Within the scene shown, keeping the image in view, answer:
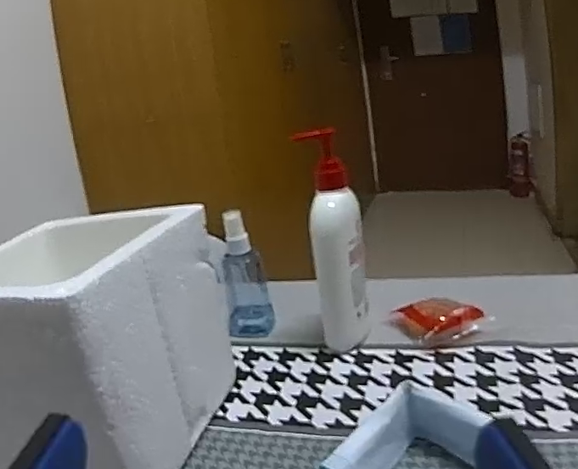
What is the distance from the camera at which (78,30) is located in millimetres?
1561

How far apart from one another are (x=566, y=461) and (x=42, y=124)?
1.692 m

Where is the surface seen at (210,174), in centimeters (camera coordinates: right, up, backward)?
(-24.2, 18.9, -160.2)

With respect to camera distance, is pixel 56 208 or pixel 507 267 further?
pixel 507 267

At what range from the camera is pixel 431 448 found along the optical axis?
32.7 centimetres

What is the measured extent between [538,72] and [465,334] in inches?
117.43

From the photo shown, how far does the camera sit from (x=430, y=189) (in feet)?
12.885

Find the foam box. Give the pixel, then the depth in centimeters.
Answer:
(99, 344), 26.5 centimeters

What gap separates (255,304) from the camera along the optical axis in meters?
0.526

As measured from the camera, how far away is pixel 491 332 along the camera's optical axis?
1.510ft

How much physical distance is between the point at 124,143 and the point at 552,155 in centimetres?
228.9

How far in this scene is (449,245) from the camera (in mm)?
2789

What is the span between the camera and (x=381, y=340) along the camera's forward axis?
0.479m

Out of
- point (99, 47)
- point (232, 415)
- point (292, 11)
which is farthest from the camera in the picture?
point (292, 11)

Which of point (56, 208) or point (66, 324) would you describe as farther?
point (56, 208)

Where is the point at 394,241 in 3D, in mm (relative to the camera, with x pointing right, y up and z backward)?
(610, -35, -2982)

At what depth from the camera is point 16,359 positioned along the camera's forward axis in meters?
0.275

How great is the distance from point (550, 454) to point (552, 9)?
2696 millimetres
